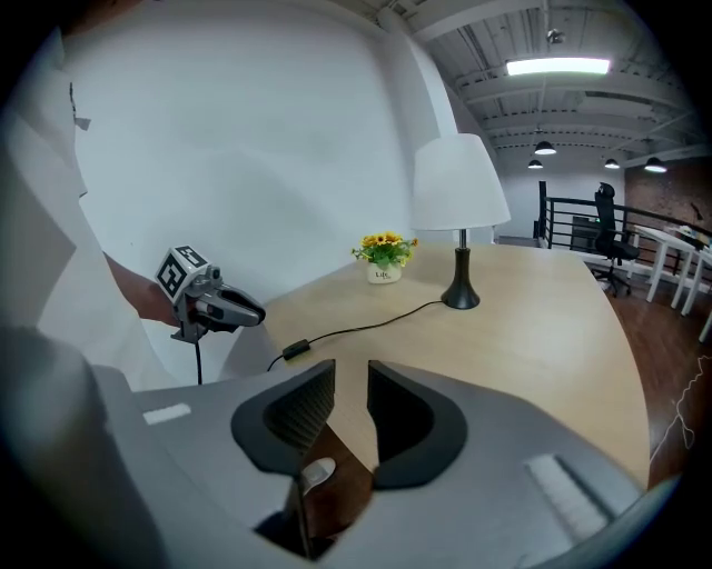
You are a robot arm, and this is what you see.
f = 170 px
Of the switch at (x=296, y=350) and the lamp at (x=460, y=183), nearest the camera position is the lamp.
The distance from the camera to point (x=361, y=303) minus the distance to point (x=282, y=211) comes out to -14 cm.
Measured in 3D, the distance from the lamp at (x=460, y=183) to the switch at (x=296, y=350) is 45 cm.
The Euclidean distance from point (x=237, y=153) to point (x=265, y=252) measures 41 cm.
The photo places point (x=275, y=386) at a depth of 7 cm.
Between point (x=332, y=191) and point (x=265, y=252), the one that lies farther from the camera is point (x=332, y=191).
